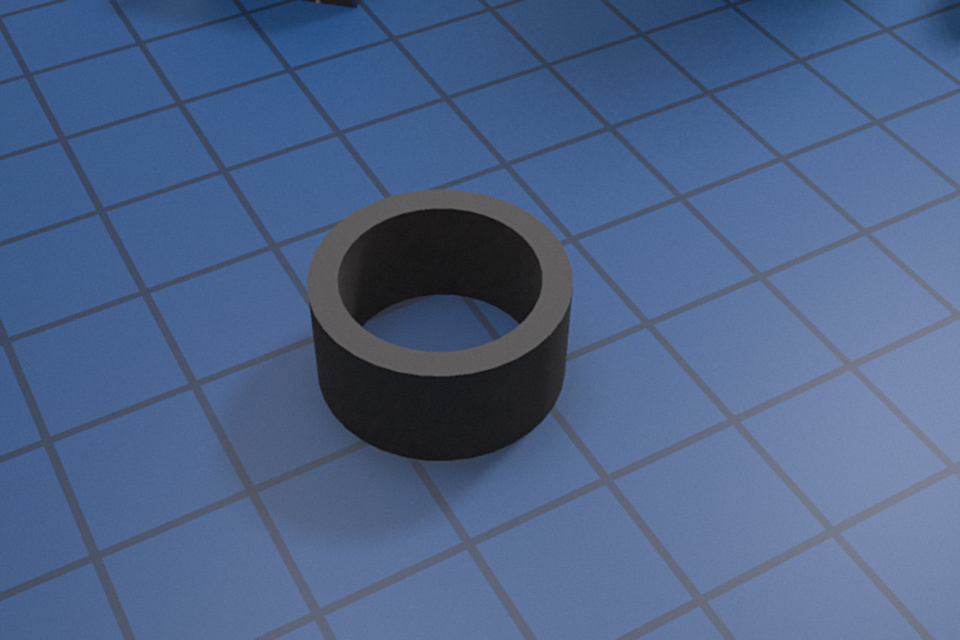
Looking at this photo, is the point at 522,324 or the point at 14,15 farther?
the point at 14,15

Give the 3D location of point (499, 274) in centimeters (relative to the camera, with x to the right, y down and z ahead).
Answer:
(0.8, -1.8, 51.7)

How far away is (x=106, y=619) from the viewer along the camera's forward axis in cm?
42.9

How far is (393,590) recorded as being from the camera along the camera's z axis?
43.8 cm

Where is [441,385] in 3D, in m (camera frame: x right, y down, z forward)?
(-0.013, 0.023, 0.445)

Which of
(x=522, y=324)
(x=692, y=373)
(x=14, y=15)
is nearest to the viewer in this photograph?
(x=522, y=324)

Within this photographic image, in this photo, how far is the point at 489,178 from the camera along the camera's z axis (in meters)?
0.589

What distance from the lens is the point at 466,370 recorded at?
17.46 inches

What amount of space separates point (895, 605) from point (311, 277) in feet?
0.773

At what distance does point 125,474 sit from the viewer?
47.1 cm

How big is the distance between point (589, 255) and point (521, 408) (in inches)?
4.24

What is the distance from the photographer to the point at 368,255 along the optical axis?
0.502 metres

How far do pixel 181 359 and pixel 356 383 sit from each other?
90 mm

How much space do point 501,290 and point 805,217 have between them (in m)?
0.149

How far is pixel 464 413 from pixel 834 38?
337 millimetres

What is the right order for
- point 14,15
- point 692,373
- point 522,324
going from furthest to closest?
point 14,15, point 692,373, point 522,324

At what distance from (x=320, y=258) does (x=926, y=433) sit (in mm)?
239

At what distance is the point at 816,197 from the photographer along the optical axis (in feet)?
1.910

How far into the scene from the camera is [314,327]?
470 millimetres

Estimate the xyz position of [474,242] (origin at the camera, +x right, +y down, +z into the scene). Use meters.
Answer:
(-0.002, -0.031, 0.512)

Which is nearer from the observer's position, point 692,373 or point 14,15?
point 692,373

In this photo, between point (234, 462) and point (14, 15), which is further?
point (14, 15)

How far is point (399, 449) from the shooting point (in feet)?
1.558
